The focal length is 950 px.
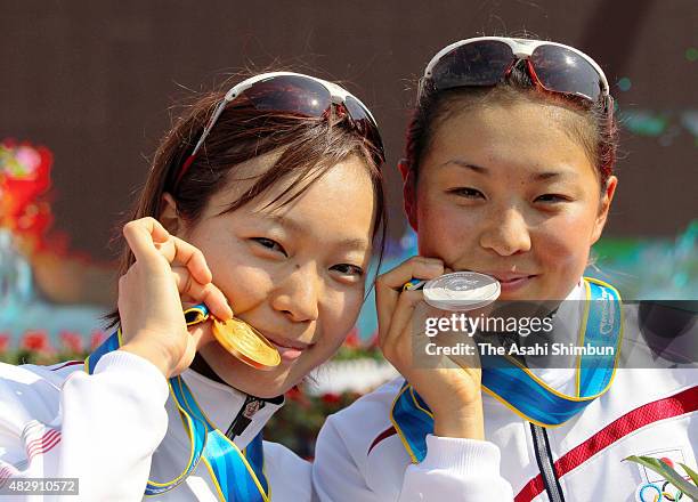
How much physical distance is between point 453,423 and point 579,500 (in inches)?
17.0

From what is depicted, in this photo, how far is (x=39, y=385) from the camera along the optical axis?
2543mm

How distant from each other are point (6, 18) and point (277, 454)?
5354mm

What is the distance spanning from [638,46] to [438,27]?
162cm

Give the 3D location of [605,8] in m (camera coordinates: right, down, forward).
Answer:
(1.98, -1.87, 7.32)

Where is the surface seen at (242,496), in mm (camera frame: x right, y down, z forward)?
(-303, 698, 2693)

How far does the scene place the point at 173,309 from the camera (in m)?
2.42

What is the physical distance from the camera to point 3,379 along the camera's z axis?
8.17 feet

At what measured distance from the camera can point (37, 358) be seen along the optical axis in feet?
19.1

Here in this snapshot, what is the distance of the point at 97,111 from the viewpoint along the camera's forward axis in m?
7.28

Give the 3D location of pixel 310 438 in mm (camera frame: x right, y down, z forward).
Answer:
(-239, 1174, 5938)

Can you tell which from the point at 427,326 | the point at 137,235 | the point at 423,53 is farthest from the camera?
the point at 423,53

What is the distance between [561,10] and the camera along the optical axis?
23.5ft

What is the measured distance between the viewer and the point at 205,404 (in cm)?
274

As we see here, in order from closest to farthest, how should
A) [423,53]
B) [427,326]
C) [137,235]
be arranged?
[137,235]
[427,326]
[423,53]

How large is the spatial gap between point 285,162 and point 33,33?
5.25 metres

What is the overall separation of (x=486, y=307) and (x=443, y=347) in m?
0.19

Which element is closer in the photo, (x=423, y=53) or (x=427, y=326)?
(x=427, y=326)

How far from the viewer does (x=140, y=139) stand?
7.26m

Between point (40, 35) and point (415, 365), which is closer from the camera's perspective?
point (415, 365)

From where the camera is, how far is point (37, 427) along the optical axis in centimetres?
226

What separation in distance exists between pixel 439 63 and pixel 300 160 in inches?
27.2
